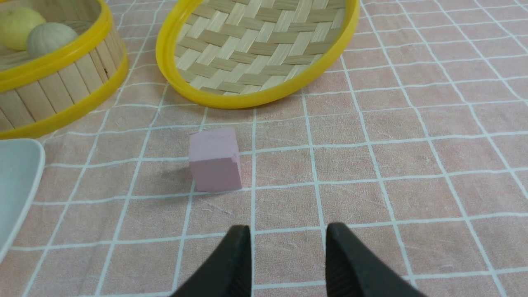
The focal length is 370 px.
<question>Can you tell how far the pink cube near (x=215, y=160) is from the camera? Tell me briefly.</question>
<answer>Along the camera's viewing axis, the pink cube near (x=215, y=160) is 10 inches out.</answer>
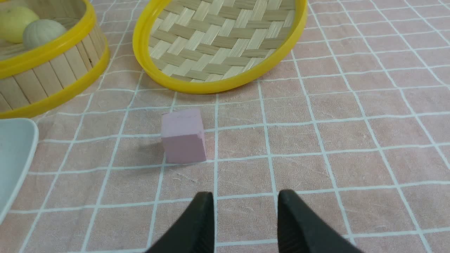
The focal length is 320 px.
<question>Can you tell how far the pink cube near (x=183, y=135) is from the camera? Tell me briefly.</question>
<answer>Along the camera's viewing axis, the pink cube near (x=183, y=135) is 10 inches out.</answer>
